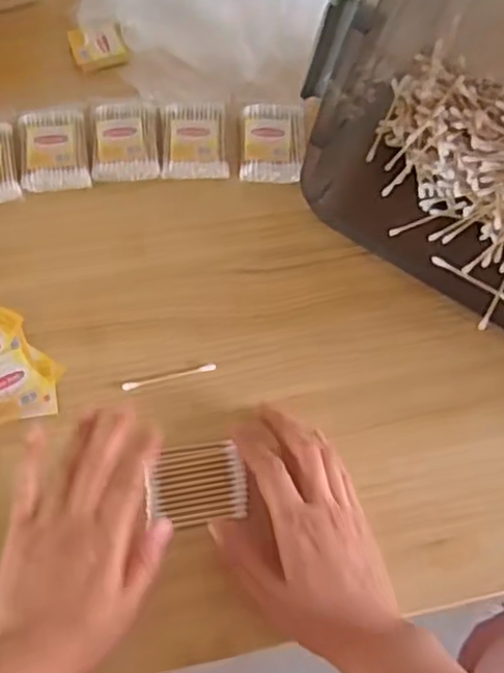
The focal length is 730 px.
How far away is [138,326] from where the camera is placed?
555 millimetres

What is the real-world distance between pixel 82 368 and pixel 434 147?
0.334 metres

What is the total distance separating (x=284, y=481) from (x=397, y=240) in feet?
0.766

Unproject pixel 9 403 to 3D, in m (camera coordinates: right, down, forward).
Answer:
(-0.179, 0.049, 0.522)

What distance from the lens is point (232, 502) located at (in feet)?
1.693

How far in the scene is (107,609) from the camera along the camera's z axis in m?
0.434

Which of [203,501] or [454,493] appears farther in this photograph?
[454,493]

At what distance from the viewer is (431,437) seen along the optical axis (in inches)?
23.26

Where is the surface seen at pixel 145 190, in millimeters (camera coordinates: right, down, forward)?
(-89, -121, 595)

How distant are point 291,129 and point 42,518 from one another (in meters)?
0.384

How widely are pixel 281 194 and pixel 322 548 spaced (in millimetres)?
286

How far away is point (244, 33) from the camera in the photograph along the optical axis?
2.107ft

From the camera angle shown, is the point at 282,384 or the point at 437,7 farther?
the point at 437,7

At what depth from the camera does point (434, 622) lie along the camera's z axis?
1.868 feet

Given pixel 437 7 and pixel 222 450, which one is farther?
pixel 437 7

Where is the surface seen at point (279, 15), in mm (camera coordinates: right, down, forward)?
(22, -283, 640)

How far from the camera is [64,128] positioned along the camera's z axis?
1.984 ft

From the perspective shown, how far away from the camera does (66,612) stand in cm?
42.1

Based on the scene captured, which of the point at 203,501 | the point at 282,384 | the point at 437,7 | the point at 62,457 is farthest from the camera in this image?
the point at 437,7

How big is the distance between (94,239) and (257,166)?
0.153 metres

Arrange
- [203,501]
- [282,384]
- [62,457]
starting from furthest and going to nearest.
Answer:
[282,384] → [203,501] → [62,457]

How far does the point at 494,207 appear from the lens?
615mm

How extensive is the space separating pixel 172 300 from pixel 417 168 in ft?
0.779
